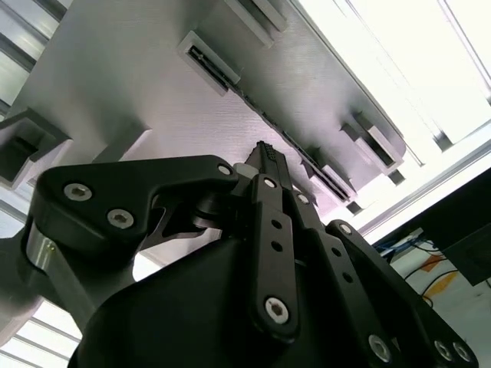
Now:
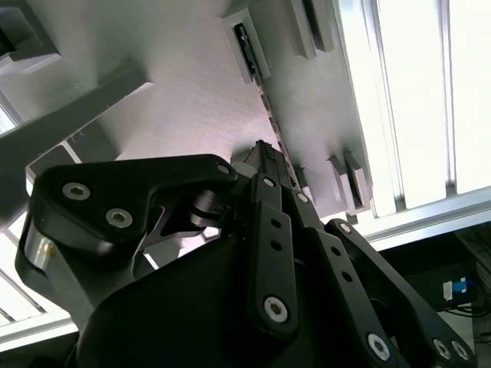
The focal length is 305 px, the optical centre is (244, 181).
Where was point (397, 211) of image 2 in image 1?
[444, 151]
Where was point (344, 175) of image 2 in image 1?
[359, 140]
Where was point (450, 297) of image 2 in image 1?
out of view
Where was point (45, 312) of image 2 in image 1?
hidden
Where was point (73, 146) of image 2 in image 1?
hidden
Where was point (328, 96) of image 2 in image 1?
[312, 69]
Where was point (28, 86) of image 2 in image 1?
hidden
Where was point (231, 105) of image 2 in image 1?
[225, 118]
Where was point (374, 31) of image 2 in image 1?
out of view
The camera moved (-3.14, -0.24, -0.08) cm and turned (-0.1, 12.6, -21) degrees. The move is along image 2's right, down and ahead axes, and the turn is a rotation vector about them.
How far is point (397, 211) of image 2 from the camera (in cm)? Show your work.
Match in image 1: (444, 151)
Lens distortion: small
Without the rotation = (444, 151) rotated by (0.1, -12.6, 21) degrees = (358, 208)
Disparity in x = 358 − 397 = -39 px
Pixels from centre = 358 − 244 = 114 px
Depth = (focal length × move right − pixels from centre × move ahead) ÷ disparity = (305 × (-3.14) − 114 × (-0.08)) ÷ (-39) = (-957.7 − (-9.12)) ÷ (-39) = -948.58 ÷ (-39) = 24.3 cm
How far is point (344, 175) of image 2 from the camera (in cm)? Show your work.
Match in image 1: (359, 140)
Lens distortion: small
Without the rotation = (359, 140) rotated by (0.1, -12.6, 21) degrees = (295, 172)
Disparity in x = 295 − 344 = -49 px
Pixels from centre = 295 − 244 = 51 px
Depth = (focal length × move right − pixels from centre × move ahead) ÷ disparity = (305 × (-3.14) − 51 × (-0.08)) ÷ (-49) = (-957.7 − (-4.08)) ÷ (-49) = -953.62 ÷ (-49) = 19.5 cm
